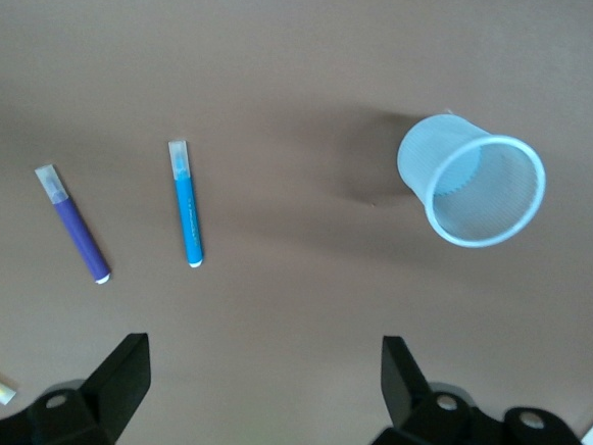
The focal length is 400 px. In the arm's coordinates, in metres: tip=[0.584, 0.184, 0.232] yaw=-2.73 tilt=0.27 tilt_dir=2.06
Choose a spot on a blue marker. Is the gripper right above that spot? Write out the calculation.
Blue marker: at (177, 146)
Spot straight below the gripper: (276, 171)
Error right in the picture ≈ -0.091 m
Error up in the picture ≈ 0.028 m
Picture right, in the arm's axes = (cos(yaw), sin(yaw)) = (cos(-2.73), sin(-2.73)) = (-0.916, -0.400)
Picture up, in the arm's axes = (-sin(yaw), cos(yaw)) = (0.400, -0.916)
Move = error right × picture right + error up × picture up = -0.091 × (-0.916, -0.400) + 0.028 × (0.400, -0.916) = (0.095, 0.011) m
Target = tip + move = (0.584, 0.184) + (0.095, 0.011) = (0.679, 0.195) m
Length of the move = √(0.095² + 0.011²) = 0.096 m
Lined up (within 0.02 m)? 0.096 ≥ 0.02, so no
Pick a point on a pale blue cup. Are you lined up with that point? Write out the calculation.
Pale blue cup: at (479, 180)
Spot straight below the gripper: (276, 171)
Error right in the picture ≈ 0.193 m
Error up in the picture ≈ -0.007 m
Picture right, in the arm's axes = (cos(yaw), sin(yaw)) = (cos(-2.73), sin(-2.73)) = (-0.916, -0.400)
Picture up, in the arm's axes = (-sin(yaw), cos(yaw)) = (0.400, -0.916)
Move = error right × picture right + error up × picture up = 0.193 × (-0.916, -0.400) + (-0.007) × (0.400, -0.916) = (-0.180, -0.071) m
Target = tip + move = (0.584, 0.184) + (-0.180, -0.071) = (0.404, 0.113) m
Length of the move = √((-0.180)² + (-0.071)²) = 0.193 m
Lined up (within 0.02 m)? 0.193 ≥ 0.02, so no
